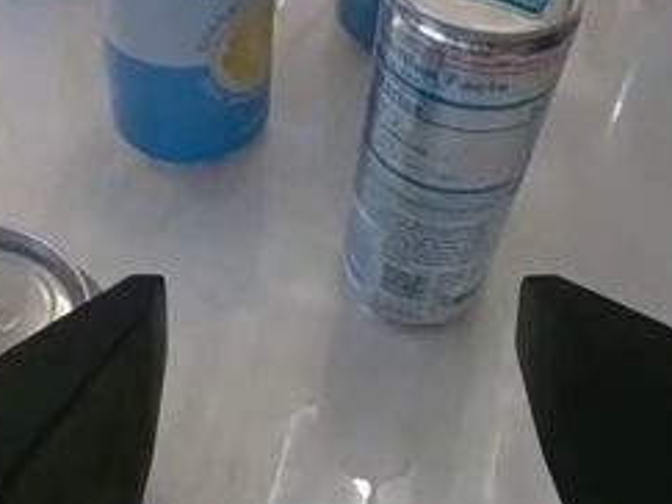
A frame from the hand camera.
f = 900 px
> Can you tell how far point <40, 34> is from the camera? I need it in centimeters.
Approx. 40.4 cm
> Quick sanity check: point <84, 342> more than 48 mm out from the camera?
Yep
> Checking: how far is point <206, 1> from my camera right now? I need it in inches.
Approx. 11.5 in
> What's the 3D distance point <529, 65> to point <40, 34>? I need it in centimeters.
Approx. 26.0 cm
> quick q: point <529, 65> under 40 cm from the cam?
Yep
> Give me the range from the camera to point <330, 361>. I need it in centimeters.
Approx. 31.8 cm
